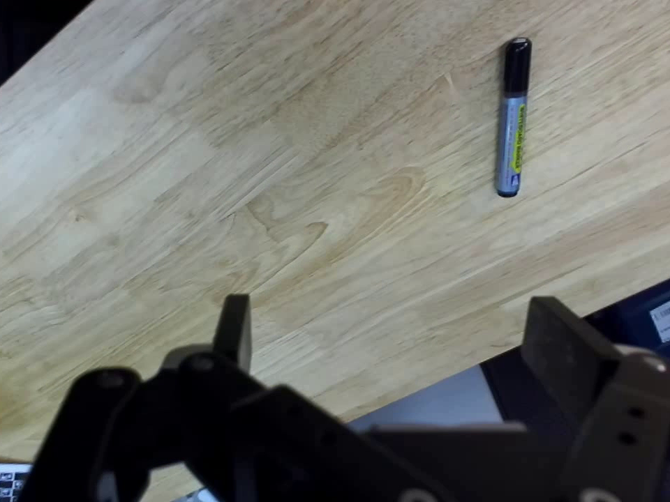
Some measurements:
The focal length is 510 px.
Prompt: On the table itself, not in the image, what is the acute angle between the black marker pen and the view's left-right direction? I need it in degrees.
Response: around 83 degrees

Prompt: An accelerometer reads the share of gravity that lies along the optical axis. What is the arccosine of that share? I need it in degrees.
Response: around 37 degrees

